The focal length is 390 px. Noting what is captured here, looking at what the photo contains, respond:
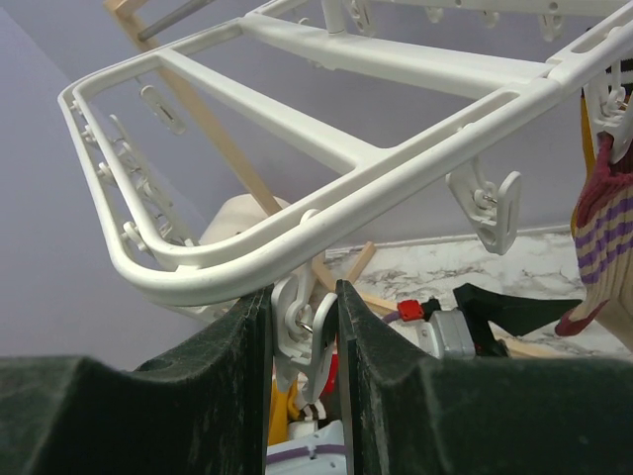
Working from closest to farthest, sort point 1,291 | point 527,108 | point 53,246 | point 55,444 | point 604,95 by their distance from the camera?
point 55,444
point 527,108
point 604,95
point 1,291
point 53,246

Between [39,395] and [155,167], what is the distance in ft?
3.115

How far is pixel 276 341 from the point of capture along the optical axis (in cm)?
12.7

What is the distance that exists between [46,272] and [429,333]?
26.75 inches

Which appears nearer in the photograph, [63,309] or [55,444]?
[55,444]

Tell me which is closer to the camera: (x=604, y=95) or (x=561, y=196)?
(x=604, y=95)

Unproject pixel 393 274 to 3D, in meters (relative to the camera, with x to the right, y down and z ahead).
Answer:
(0.147, 0.068, 0.775)

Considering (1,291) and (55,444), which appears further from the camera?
(1,291)

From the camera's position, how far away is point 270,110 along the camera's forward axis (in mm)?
193

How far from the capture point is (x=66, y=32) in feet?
2.225

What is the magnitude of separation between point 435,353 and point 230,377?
25.5cm

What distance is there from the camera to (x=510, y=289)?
631 mm

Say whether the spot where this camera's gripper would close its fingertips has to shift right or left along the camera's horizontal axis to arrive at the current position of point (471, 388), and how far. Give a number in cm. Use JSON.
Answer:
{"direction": "right", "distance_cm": 1.8}

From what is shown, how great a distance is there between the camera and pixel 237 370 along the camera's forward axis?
0.079 meters

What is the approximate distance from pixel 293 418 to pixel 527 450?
1.996ft

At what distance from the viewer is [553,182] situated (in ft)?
2.040

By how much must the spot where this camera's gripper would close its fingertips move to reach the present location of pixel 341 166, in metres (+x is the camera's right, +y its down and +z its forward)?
(0.014, -0.048, 0.001)

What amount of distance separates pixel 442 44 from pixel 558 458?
1.901ft

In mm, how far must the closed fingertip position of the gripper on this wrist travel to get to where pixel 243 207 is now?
596

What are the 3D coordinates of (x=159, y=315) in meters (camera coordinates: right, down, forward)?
(-0.354, 0.165, 0.855)

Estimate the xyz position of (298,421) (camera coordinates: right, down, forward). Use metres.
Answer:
(-0.032, 0.272, 0.582)

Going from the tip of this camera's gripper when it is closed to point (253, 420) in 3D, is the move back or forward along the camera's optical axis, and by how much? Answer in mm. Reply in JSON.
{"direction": "back", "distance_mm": 55}

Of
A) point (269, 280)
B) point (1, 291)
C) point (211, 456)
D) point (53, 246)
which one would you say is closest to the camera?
point (211, 456)

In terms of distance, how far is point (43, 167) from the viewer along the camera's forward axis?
27.25 inches

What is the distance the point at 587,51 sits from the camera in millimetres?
168

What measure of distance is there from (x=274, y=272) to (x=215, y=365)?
5.2 cm

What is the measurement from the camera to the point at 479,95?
174 millimetres
